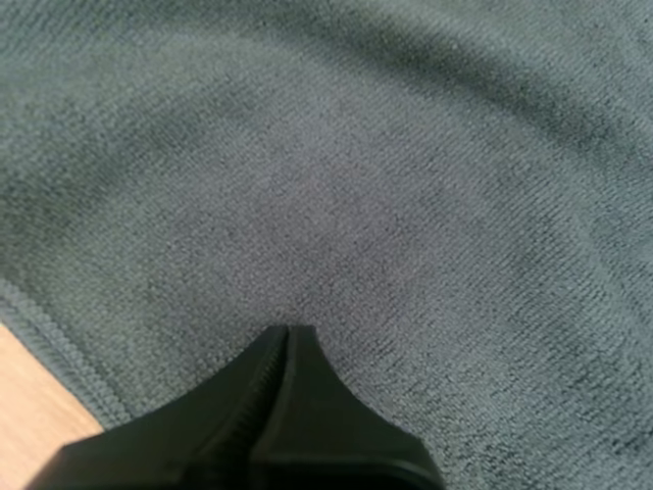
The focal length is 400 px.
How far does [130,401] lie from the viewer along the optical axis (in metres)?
0.118

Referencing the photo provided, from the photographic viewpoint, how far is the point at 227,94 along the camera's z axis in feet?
0.427

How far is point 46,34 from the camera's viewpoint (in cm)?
12.4

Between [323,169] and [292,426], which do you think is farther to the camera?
[323,169]

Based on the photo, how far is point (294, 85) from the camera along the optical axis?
0.136m

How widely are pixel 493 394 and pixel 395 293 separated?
0.046 m

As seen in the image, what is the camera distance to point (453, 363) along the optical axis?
131 mm

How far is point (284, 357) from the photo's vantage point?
104 mm

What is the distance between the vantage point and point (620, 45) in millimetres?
159

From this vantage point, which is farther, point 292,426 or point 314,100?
point 314,100

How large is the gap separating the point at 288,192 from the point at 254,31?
5.7 cm

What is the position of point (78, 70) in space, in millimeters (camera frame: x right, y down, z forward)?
(-81, -54, 125)

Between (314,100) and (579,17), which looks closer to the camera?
(314,100)

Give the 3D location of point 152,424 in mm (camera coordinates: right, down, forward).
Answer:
(-28, 28, 62)

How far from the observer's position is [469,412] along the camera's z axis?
128 mm

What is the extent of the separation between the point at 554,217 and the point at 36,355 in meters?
0.174

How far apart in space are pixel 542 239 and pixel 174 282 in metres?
0.127

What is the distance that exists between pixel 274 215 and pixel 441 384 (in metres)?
0.077

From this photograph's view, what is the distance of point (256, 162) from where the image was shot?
5.19 inches

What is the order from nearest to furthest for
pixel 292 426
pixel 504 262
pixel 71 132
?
pixel 292 426 < pixel 71 132 < pixel 504 262

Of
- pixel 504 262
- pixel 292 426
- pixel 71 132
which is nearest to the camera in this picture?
pixel 292 426

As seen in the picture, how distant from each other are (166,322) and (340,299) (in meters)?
0.055

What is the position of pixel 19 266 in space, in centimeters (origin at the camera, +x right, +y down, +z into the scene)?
(-9.2, 0.7, 11.5)
